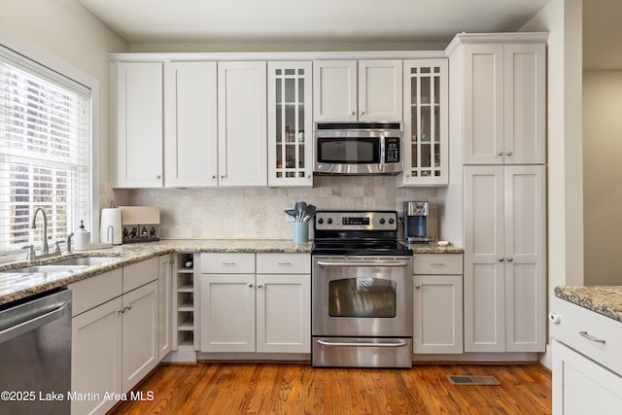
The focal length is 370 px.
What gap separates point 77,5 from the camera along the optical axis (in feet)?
8.49

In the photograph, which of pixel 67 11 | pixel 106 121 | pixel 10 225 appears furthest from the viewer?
pixel 106 121

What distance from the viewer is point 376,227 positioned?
324cm

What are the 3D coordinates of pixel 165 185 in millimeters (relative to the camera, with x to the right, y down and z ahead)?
(-1204, -185, 3035)

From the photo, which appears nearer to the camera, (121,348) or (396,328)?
(121,348)

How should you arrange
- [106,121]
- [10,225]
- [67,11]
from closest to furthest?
[10,225], [67,11], [106,121]

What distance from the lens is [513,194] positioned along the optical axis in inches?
106

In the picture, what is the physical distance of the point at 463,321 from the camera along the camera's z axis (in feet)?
8.87

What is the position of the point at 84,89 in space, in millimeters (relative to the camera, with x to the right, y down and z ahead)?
(-1672, -866, 2697)

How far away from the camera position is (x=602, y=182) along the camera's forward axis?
4133 millimetres

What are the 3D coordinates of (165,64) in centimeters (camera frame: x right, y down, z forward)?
(-120, -118, 301)

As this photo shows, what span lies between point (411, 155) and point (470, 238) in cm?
79

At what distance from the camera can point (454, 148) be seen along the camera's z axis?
285 cm

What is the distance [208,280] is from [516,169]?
95.3 inches

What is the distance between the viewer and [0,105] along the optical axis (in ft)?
6.52

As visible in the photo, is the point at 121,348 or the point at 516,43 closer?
the point at 121,348

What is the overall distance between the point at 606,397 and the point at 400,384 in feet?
5.17

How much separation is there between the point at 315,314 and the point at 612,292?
6.07 feet

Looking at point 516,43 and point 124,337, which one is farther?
point 516,43

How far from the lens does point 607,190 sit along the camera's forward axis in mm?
4129

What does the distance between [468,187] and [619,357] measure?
1.83 meters

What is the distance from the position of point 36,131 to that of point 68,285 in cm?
121

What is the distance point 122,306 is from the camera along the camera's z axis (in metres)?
2.09
